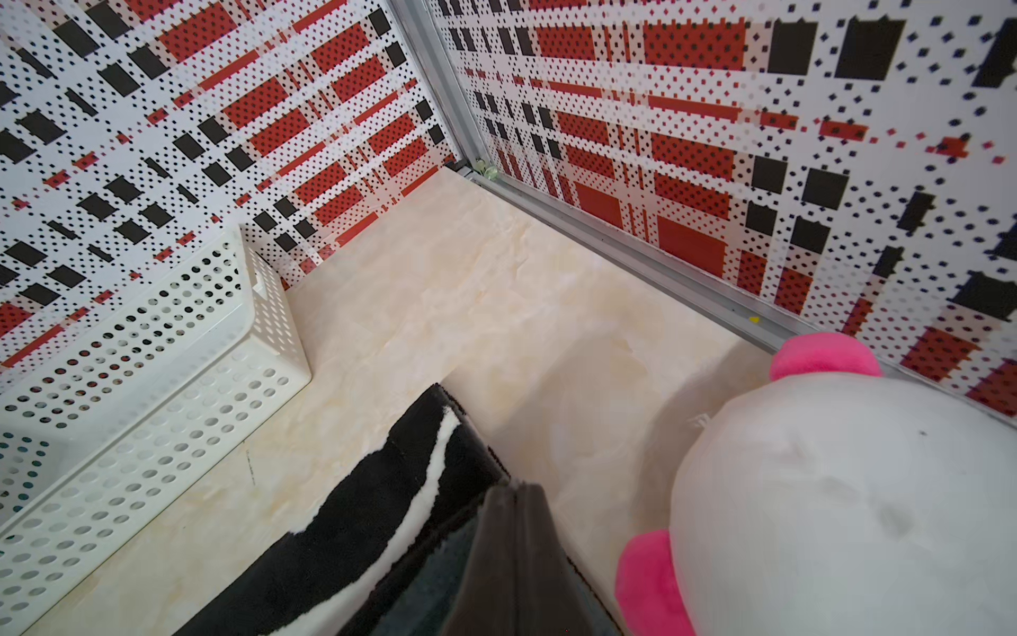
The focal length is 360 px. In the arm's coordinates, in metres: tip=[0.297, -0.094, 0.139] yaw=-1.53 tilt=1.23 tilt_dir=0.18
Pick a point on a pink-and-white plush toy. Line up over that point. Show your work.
Pink-and-white plush toy: at (825, 495)
Going straight down, the gripper lands at: (599, 590)
Error right in the image ≈ 0.087 m
Error up in the image ≈ 0.010 m
Image right, in the arm's axes = (cos(yaw), sin(yaw)) = (cos(-1.53), sin(-1.53)) = (0.041, -0.999)
Image up, in the arm's axes = (-sin(yaw), cos(yaw)) = (0.999, 0.041)
Move = error right * image right + error up * image up = 0.087 * (0.041, -0.999) + 0.010 * (0.999, 0.041) = (0.014, -0.087) m
New position = tip + move = (0.297, -0.094) + (0.014, -0.087) = (0.311, -0.181) m
Distance to move = sqrt(0.014^2 + (-0.087)^2) = 0.088 m
Lined up before the move (within 0.02 m)? 0.088 >= 0.02, so no
